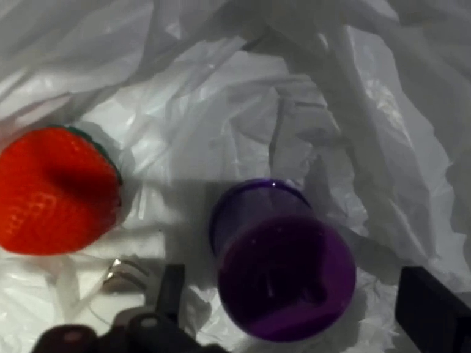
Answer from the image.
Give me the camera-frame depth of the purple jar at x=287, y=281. 13.8 centimetres
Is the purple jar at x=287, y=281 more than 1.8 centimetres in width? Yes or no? yes
